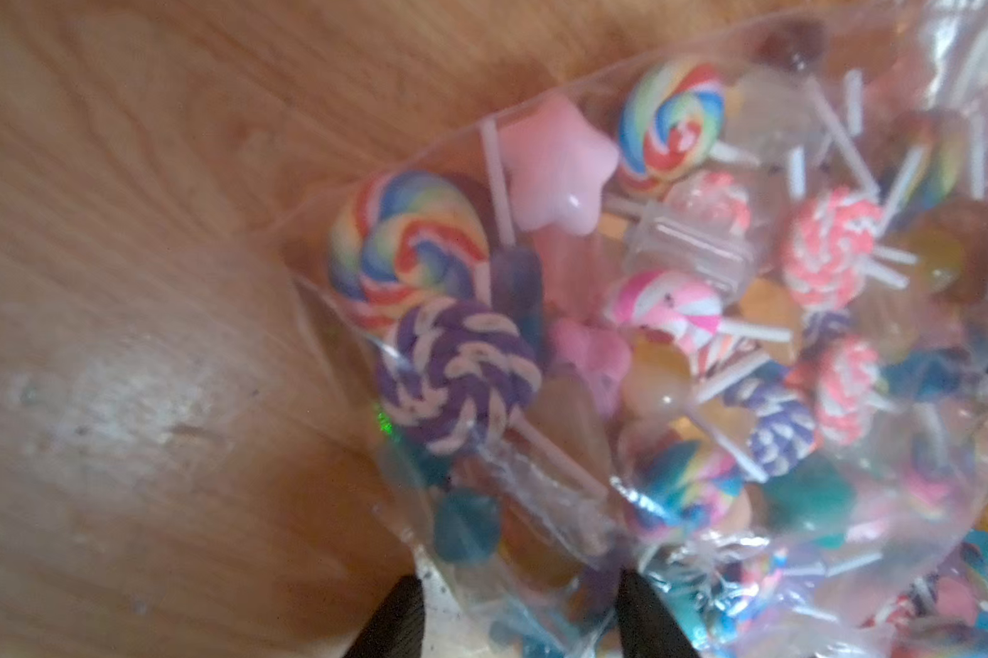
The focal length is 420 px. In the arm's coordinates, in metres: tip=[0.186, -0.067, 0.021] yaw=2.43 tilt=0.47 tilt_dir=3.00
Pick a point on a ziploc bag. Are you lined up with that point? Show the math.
Ziploc bag: pixel (656, 311)
Going straight down, the gripper lands at: (515, 593)
Offset right in the image: about 0.024 m
Offset up in the image: about 0.059 m
Image right, in the arm's axes = (cos(yaw), sin(yaw)) = (cos(2.43), sin(2.43)) = (-0.757, 0.653)
Image up, in the arm's axes = (-sin(yaw), cos(yaw)) = (-0.653, -0.757)
Move = offset right * image right + offset up * image up = 0.024 * (-0.757, 0.653) + 0.059 * (-0.653, -0.757) = (-0.057, -0.029) m
Goal = tip + move = (0.186, -0.067) + (-0.057, -0.029) = (0.129, -0.096) m
Length of the move = sqrt((-0.057)^2 + (-0.029)^2) = 0.064 m
Lined up (within 0.02 m)? 0.064 >= 0.02, so no
